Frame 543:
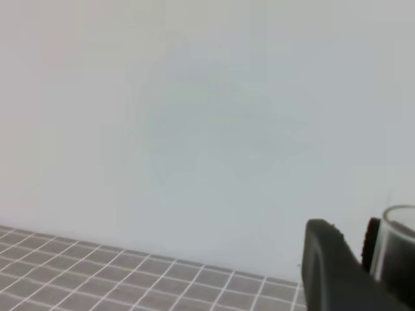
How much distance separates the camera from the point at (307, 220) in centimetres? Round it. around 53 centimetres
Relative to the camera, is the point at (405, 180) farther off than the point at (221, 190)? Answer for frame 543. no
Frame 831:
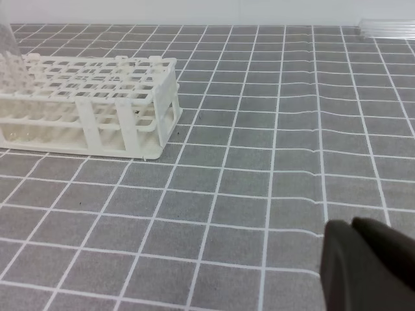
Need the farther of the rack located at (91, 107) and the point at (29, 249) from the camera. the rack located at (91, 107)
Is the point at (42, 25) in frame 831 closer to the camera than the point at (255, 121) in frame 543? no
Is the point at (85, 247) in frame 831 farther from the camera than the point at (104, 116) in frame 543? no
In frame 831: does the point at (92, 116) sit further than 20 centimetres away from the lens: yes
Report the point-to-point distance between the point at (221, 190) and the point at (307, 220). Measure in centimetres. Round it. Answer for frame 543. around 12 centimetres
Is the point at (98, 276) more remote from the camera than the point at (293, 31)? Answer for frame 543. yes
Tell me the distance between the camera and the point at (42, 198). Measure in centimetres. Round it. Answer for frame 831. around 35 centimetres
